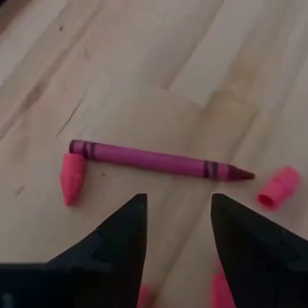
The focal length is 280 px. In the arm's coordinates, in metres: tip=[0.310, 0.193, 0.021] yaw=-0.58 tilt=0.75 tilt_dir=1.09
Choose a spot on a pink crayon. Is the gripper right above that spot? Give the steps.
Pink crayon: at (158, 161)
Where the gripper would land: (184, 215)
Gap right in the image: about -0.012 m
Gap up in the image: about 0.026 m
Image right, in the arm's axes = (cos(yaw), sin(yaw)) = (cos(-0.58), sin(-0.58)) = (0.836, -0.548)
Image up, in the arm's axes = (-sin(yaw), cos(yaw)) = (0.548, 0.836)
Move = gap right * image right + gap up * image up = -0.012 * (0.836, -0.548) + 0.026 * (0.548, 0.836) = (0.004, 0.028) m
New position = tip + move = (0.310, 0.193) + (0.004, 0.028) = (0.314, 0.221) m
Distance to move = sqrt(0.004^2 + 0.028^2) = 0.028 m
Lined up (within 0.02 m)? 0.028 >= 0.02, so no
